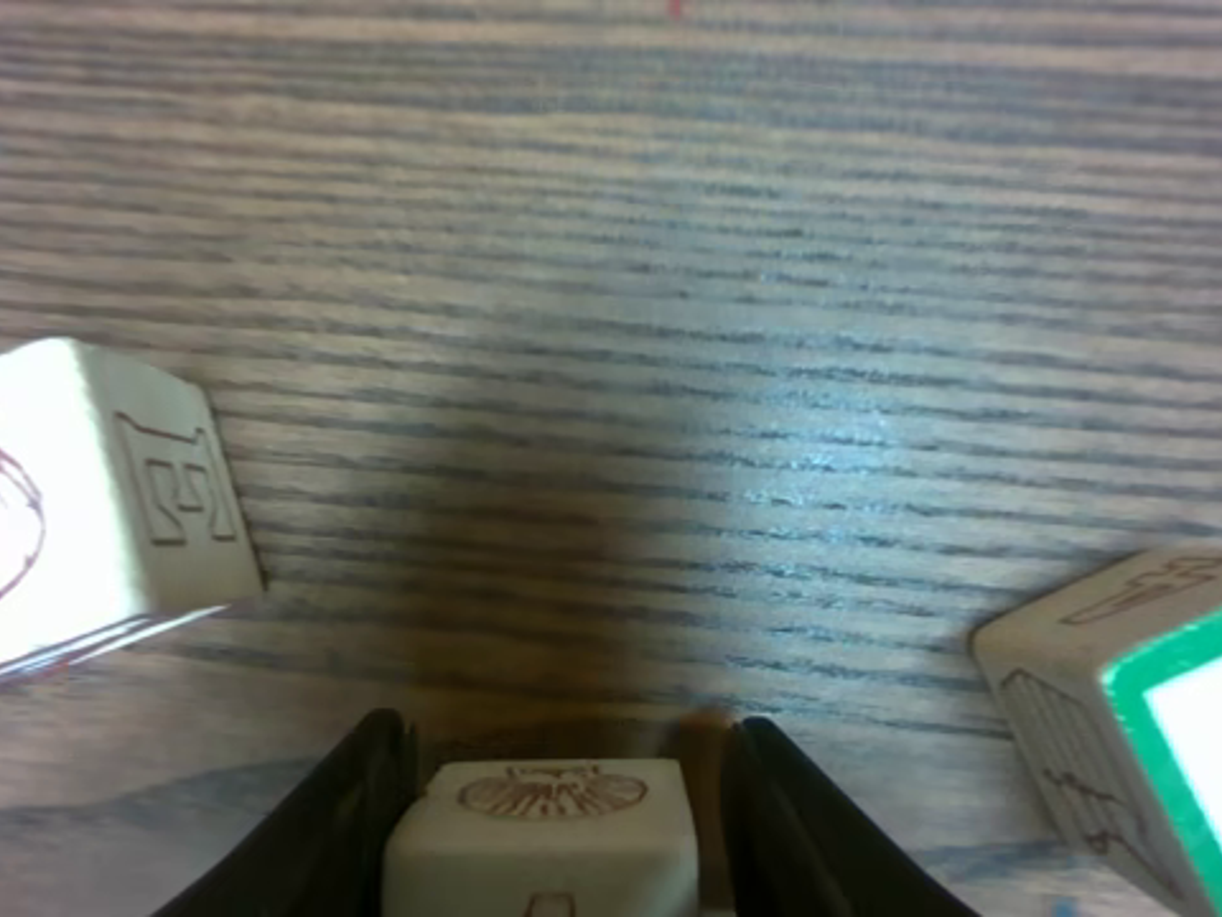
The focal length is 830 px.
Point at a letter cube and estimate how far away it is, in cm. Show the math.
Pixel: (533, 839)
Opposite edges: (393, 838), (693, 838)
Apparent span = 693 − 393 = 300 px
Actual span ≈ 2.8 cm
Distance from the camera = focal length × actual span / apparent span = 830 × 2.8 / 300 = 7.7 cm
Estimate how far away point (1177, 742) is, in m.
0.07
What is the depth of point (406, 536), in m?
0.11
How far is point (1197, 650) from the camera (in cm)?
7.6
